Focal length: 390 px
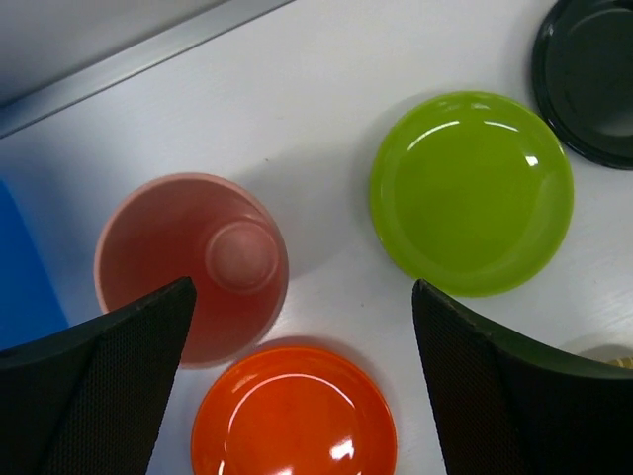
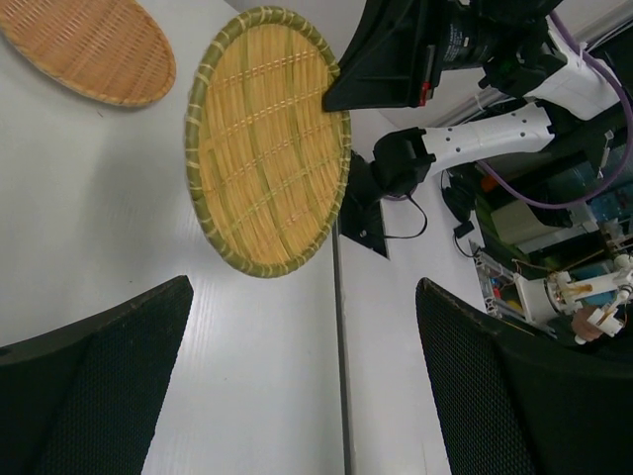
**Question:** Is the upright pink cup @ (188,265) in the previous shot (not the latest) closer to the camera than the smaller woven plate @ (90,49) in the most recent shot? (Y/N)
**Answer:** Y

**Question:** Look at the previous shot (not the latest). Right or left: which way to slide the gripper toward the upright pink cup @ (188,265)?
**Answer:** left

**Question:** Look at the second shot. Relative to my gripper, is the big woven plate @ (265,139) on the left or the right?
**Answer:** left

